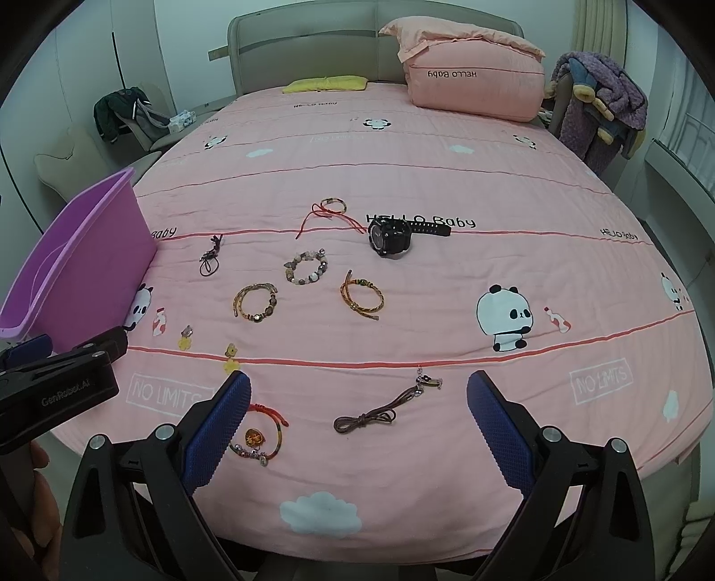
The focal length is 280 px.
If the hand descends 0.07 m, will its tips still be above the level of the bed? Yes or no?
Yes.
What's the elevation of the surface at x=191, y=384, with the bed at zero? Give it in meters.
0.000
